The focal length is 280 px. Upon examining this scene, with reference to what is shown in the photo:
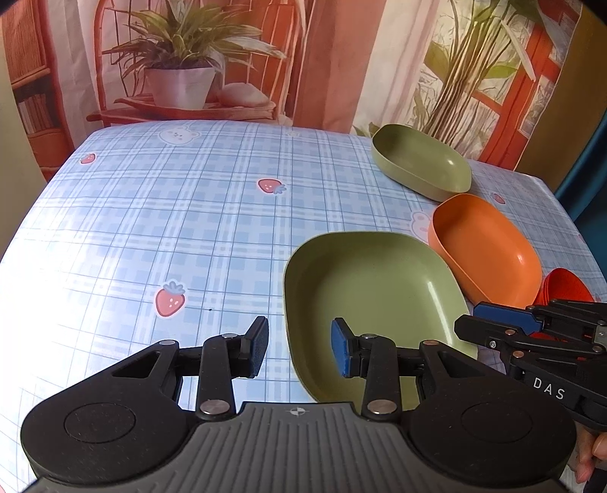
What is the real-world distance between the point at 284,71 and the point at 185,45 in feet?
0.57

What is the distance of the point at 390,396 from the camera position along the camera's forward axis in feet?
0.20

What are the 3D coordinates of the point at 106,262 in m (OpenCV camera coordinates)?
(-0.164, 0.010, 0.208)

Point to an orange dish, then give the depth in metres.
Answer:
(489, 247), 0.268 metres

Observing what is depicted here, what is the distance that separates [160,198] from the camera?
10.26 inches

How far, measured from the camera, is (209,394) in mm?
63

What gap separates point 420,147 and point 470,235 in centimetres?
16.7

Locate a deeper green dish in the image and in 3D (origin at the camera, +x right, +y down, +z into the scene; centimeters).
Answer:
(421, 163), at (17.8, -12.2, 36.2)

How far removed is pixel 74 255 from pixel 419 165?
0.42 meters

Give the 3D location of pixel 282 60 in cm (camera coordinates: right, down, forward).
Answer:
(-2.1, -30.5, 38.5)

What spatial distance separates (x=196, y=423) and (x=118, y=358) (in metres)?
0.15

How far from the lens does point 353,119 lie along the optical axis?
47.1 centimetres

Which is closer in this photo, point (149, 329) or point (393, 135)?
point (149, 329)

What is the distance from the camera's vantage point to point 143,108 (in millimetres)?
447

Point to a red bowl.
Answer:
[565, 284]

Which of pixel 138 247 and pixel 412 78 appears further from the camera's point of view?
pixel 412 78

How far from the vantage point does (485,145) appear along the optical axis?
1.453 ft

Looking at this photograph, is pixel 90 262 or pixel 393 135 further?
pixel 393 135

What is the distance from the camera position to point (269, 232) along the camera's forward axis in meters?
0.25

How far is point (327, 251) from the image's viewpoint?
0.693 feet
